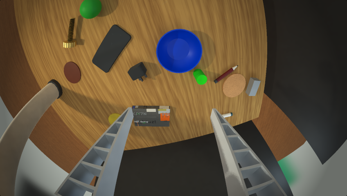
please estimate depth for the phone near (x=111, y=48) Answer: 31.7 cm
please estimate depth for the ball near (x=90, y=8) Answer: 20.4 cm
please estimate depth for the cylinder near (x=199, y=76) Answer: 34.3 cm
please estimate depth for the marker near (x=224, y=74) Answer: 38.6 cm
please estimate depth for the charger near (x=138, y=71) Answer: 33.1 cm
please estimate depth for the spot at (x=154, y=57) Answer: 35.4 cm
